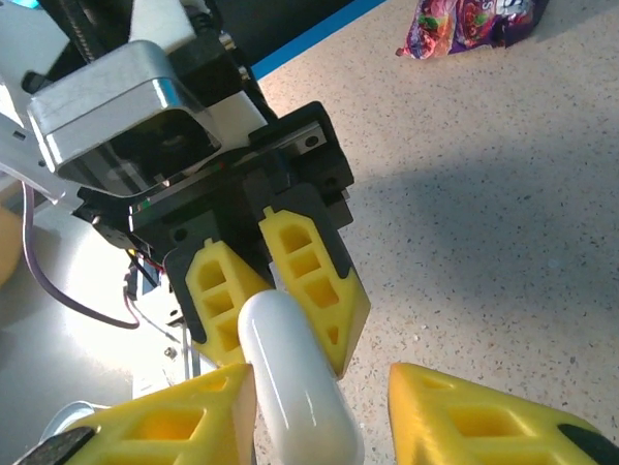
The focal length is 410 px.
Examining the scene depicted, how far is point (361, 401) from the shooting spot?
12.62 inches

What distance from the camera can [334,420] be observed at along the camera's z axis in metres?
0.102

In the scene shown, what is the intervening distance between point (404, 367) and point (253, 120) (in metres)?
0.119

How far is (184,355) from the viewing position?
0.425 metres

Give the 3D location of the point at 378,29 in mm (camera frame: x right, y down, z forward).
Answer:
(95, -279, 552)

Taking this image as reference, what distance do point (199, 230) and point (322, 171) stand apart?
0.190ft

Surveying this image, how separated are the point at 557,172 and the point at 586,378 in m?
0.169

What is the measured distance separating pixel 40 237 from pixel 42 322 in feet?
0.645

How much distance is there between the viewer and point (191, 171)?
0.174 m

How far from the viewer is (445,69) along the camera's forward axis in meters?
0.456

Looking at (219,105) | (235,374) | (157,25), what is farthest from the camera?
(219,105)

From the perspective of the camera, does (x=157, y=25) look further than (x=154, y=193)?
No

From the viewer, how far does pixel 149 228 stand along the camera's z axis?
169 millimetres

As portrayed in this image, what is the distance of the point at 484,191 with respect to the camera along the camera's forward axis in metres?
0.361

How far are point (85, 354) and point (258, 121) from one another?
0.461 metres

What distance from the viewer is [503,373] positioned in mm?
285

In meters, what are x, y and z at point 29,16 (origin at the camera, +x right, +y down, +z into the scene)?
(-0.168, -0.130, 0.243)

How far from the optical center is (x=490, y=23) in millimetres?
415

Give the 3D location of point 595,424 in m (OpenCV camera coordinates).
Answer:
(0.180, 0.120, 0.248)

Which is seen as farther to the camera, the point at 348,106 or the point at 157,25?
the point at 348,106

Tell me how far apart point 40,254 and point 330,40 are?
0.578m

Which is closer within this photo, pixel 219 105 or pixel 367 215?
pixel 219 105

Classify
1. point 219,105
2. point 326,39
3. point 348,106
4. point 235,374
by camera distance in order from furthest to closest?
point 326,39 → point 348,106 → point 219,105 → point 235,374
